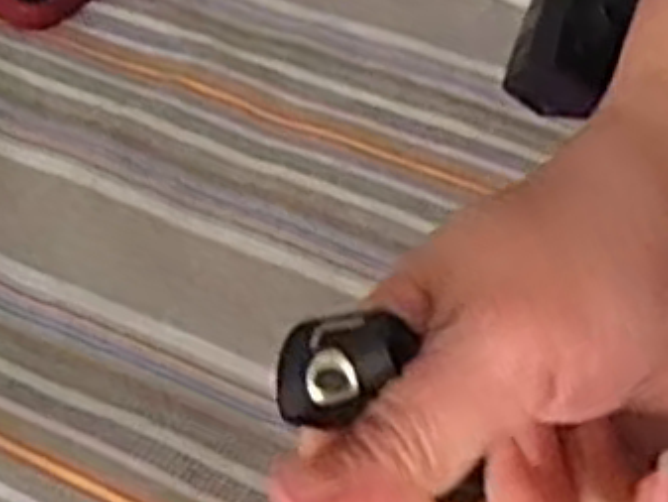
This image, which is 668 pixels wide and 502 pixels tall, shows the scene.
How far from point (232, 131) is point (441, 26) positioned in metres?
0.100

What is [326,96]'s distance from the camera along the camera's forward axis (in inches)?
19.55

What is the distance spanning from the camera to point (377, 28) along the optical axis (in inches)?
20.65

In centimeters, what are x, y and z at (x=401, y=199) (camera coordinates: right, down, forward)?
(2.4, -1.8, 45.9)

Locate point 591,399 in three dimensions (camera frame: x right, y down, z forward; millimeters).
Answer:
(50, 29, 255)

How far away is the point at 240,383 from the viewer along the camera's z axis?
0.413 m

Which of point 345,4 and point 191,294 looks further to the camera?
point 345,4

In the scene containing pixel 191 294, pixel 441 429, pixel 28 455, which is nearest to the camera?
pixel 441 429

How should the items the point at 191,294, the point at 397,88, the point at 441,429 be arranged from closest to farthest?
the point at 441,429 → the point at 191,294 → the point at 397,88

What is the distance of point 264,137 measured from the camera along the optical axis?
48.2 cm

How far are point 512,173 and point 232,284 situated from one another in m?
0.109

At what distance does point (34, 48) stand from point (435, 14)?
16.0 cm

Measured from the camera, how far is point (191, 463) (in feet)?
1.272

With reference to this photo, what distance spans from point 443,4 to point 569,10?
0.692 feet

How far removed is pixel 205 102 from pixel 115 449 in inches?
6.17

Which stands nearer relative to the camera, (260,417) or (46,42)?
(260,417)

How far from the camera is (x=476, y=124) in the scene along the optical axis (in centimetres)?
48.5

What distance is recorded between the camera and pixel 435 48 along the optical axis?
1.684 ft

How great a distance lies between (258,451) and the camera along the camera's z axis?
39.2cm

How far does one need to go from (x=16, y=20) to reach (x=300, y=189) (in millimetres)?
143

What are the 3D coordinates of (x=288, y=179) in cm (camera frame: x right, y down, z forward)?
(-1.6, -2.6, 46.8)

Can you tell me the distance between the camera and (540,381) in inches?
9.85

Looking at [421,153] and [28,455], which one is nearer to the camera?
[28,455]
